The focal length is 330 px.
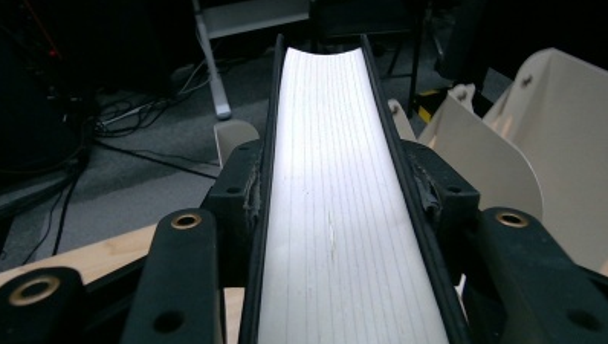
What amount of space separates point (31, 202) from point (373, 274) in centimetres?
161.8

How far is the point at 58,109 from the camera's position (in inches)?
53.69

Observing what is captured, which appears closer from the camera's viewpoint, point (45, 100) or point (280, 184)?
point (280, 184)

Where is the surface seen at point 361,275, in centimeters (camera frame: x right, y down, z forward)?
(1.2, 2.2, 6.9)

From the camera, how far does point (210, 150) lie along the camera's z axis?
1456 mm

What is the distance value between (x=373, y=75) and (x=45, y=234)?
1.442m

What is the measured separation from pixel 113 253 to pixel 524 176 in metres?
0.363

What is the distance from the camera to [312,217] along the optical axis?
79 mm

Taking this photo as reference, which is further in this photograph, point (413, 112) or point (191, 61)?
point (191, 61)

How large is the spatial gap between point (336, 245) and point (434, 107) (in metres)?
1.605

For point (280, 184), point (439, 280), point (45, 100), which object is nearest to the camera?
point (439, 280)

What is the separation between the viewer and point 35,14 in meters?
1.426

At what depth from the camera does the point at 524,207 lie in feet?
0.622

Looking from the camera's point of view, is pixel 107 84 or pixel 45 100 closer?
pixel 45 100

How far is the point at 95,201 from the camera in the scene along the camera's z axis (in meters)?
1.282

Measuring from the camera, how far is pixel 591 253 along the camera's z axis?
243mm

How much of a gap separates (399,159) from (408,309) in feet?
0.126

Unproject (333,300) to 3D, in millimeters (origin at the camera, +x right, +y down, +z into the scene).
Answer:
(6, 26, 66)

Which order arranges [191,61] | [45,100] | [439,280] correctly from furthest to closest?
[191,61] → [45,100] → [439,280]

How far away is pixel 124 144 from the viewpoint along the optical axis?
152.2cm

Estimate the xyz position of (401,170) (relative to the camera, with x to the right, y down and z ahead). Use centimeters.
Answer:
(2.5, 0.0, 8.5)

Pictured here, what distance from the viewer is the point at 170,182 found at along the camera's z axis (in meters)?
1.329

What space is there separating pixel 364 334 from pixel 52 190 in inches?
63.10
